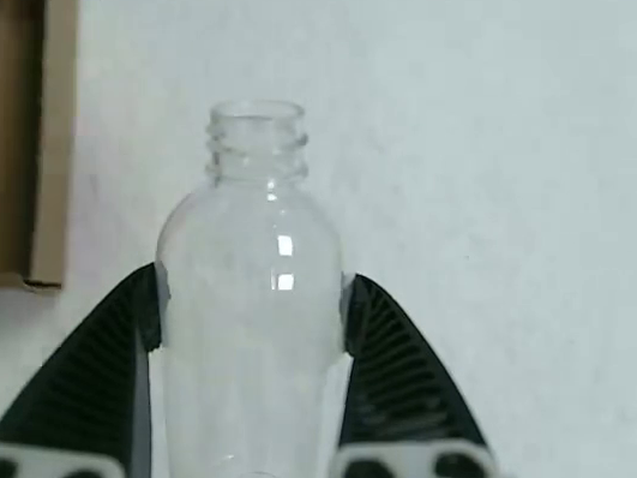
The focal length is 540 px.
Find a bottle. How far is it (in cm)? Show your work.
Pixel: (248, 252)
Endpoints: (160, 312), (339, 309)
Span in pixels = √((339 - 160)² + (312 - 309)²) = 179 px
Actual span ≈ 4.3 cm
Depth = focal length · actual span / span in pixels = 540 · 4.3 / 179 = 13.0 cm
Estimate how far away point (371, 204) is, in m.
0.271
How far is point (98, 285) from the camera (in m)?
0.253
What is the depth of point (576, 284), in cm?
27.5
